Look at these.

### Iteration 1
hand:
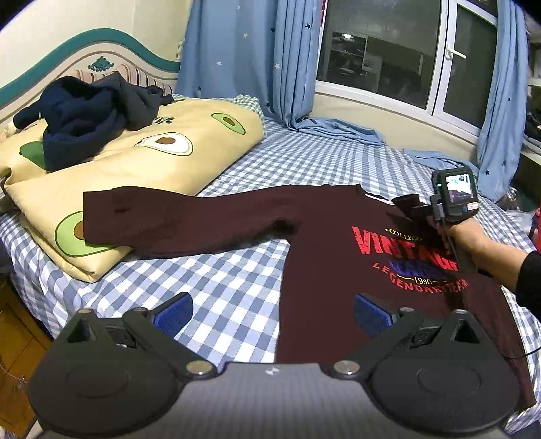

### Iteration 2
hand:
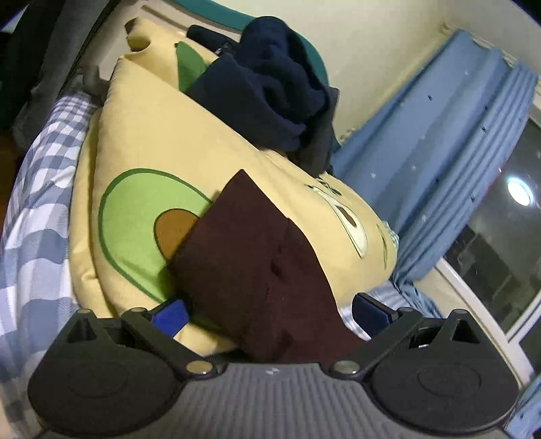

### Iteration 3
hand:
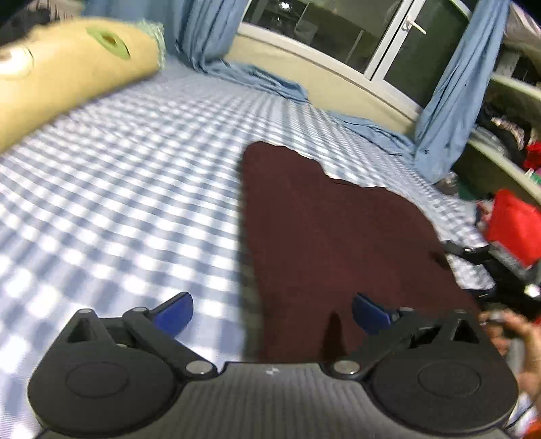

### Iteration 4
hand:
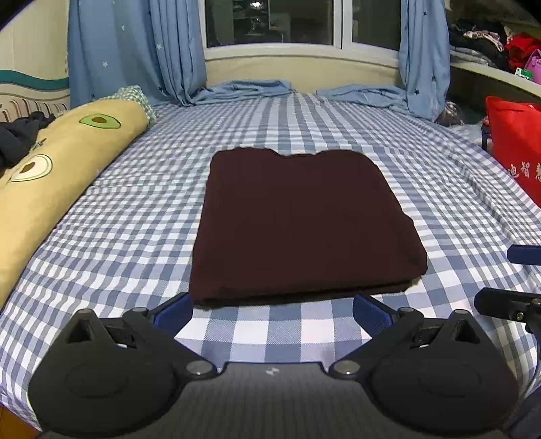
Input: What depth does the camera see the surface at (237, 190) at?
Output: About 0.355 metres.
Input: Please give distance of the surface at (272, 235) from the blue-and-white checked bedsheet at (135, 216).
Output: About 0.256 metres.
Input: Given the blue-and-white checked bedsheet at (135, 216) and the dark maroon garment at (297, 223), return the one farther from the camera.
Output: The blue-and-white checked bedsheet.
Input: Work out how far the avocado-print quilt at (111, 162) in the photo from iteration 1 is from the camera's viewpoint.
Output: About 0.434 metres.
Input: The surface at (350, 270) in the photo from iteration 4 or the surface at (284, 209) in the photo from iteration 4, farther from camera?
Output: The surface at (284, 209) in the photo from iteration 4.
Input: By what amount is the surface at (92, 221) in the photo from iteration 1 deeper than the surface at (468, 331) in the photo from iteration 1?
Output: About 0.252 metres.
